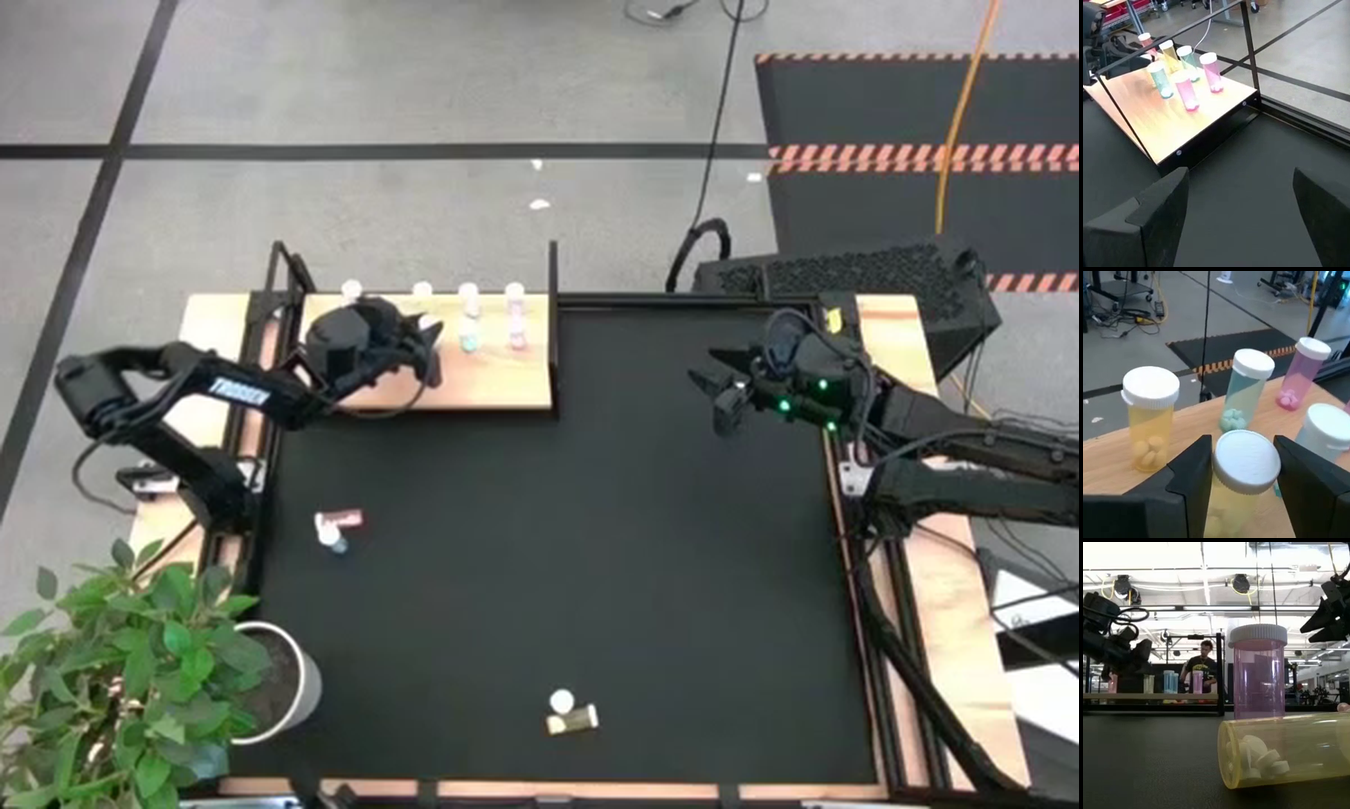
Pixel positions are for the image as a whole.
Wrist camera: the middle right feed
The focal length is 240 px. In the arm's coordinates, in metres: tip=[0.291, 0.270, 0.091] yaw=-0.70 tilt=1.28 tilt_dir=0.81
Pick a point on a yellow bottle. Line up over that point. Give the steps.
Yellow bottle: at (1244, 465)
Where the gripper would land: (1240, 448)
Error right in the picture ≈ -0.003 m
Error up in the picture ≈ -0.020 m
Picture right, in the arm's axes = (cos(yaw), sin(yaw)) = (cos(-0.70), sin(-0.70)) = (0.765, -0.644)
Picture up, in the arm's axes = (-sin(yaw), cos(yaw)) = (0.644, 0.765)
Move = error right × picture right + error up × picture up = -0.003 × (0.765, -0.644) + (-0.020) × (0.644, 0.765) = (-0.015, -0.013) m
Target = tip + move = (0.291, 0.270) + (-0.015, -0.013) = (0.276, 0.257) m
Distance to move = √((-0.015)² + (-0.013)²) = 0.01985 m
Lined up before moving (within 0.02 m)? 0.01985 < 0.02, so yes
